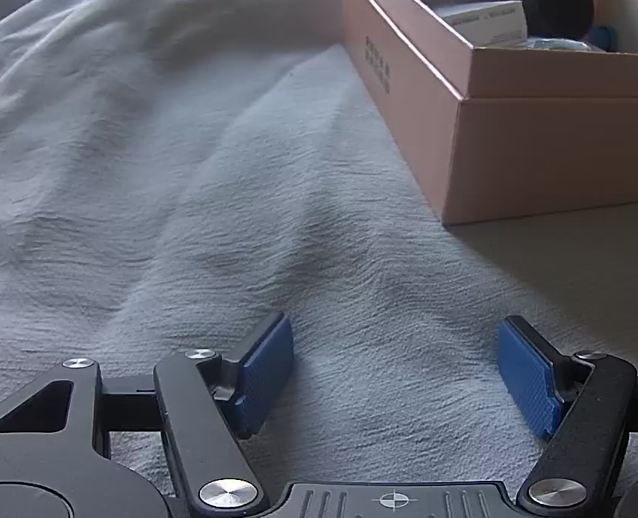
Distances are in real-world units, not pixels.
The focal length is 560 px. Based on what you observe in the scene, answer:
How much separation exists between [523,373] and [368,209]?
9.5 centimetres

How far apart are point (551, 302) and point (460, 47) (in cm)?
8.7

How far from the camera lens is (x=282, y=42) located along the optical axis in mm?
330

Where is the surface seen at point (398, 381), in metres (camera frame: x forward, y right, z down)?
(0.144, 0.021, 0.033)

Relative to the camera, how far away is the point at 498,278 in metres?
0.174

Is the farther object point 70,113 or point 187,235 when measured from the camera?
point 70,113

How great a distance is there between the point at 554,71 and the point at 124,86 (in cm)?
21.5

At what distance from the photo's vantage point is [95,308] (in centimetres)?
16.6

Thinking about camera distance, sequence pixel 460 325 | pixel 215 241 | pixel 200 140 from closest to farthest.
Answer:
1. pixel 460 325
2. pixel 215 241
3. pixel 200 140

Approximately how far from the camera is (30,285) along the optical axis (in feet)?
0.562

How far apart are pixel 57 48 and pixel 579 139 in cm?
28.2

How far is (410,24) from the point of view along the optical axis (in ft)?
0.682

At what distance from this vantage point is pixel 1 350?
0.486 ft

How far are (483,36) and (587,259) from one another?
13.3 cm

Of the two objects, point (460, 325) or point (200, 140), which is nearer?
point (460, 325)

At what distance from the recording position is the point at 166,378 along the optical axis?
0.319 feet

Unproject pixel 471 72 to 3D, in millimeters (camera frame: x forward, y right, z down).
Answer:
(163, 47, -58)

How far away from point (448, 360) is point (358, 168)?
99mm

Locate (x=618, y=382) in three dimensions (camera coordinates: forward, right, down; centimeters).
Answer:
(8.6, 5.1, 2.3)

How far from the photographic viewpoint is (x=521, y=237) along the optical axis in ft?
0.627

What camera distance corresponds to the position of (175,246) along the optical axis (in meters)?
0.190

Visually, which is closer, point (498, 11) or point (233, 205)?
point (233, 205)

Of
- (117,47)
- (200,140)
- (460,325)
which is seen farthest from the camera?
(117,47)
